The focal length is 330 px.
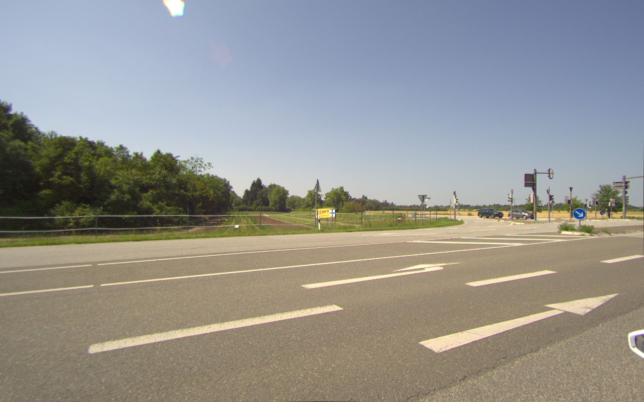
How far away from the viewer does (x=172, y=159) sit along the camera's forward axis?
194 ft

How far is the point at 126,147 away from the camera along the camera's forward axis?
150 ft

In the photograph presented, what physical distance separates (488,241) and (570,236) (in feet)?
18.1

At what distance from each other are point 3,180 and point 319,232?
37.7 meters

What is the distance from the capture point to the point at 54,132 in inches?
1661

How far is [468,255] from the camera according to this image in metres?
9.41

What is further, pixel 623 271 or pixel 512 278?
pixel 623 271

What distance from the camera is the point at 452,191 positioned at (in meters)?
42.9

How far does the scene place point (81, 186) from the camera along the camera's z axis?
37388 millimetres

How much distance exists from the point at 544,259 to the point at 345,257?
18.0 feet

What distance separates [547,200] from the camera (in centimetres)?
5967

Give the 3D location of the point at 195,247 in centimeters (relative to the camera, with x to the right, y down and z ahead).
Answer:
(-405, 132, 1040)

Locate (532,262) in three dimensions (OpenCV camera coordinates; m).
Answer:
(5.34, 1.47, 8.50)

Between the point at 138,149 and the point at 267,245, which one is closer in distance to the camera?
the point at 267,245

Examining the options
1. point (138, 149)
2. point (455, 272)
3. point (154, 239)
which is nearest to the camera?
point (455, 272)

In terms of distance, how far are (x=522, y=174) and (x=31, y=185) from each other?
2410 inches

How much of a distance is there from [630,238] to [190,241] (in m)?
19.1

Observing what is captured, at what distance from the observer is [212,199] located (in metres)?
73.6

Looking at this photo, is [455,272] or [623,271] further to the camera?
[623,271]

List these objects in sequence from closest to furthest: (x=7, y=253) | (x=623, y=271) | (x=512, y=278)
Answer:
(x=512, y=278), (x=623, y=271), (x=7, y=253)

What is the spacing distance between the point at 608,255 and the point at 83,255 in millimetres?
14736

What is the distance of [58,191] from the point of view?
120ft

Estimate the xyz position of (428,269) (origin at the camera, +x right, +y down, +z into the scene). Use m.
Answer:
(2.33, 1.43, 7.38)
